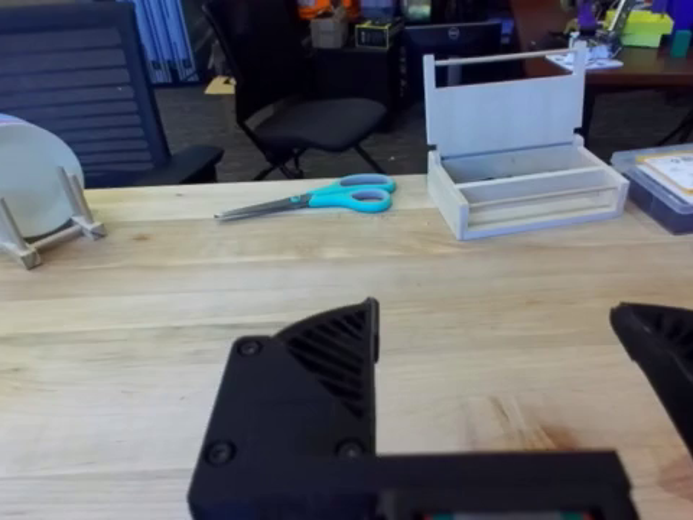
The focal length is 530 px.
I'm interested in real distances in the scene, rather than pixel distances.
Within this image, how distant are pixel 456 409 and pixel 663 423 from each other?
0.448 ft

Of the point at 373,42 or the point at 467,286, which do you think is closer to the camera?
the point at 467,286

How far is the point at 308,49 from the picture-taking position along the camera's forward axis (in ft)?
9.426

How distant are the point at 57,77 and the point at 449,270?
1.089 metres

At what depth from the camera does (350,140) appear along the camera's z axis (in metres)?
1.903

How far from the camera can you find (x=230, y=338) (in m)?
0.438

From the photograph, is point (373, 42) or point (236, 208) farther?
point (373, 42)

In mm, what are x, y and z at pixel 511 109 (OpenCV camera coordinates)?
(186, -169, 581)

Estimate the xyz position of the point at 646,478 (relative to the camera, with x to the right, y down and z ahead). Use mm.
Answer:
(182, 133, 305)

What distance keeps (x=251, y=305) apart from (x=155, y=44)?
3621 millimetres

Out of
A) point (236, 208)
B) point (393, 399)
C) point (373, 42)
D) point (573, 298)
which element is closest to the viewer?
point (393, 399)

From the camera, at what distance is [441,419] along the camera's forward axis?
1.161 feet

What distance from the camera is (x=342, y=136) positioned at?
1.907m

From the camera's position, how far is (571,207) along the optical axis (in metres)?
0.549

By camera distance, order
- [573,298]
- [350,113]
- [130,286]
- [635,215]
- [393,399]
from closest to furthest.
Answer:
1. [393,399]
2. [573,298]
3. [130,286]
4. [635,215]
5. [350,113]

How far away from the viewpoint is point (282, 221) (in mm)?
587

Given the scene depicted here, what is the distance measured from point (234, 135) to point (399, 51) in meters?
1.053

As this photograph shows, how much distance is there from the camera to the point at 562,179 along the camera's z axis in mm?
549

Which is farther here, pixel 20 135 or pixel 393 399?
pixel 20 135

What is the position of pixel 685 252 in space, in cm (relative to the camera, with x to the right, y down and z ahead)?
(32.7, -0.8, 48.6)

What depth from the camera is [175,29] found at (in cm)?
352.3

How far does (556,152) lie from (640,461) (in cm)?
39.2

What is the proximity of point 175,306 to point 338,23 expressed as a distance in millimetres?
2657
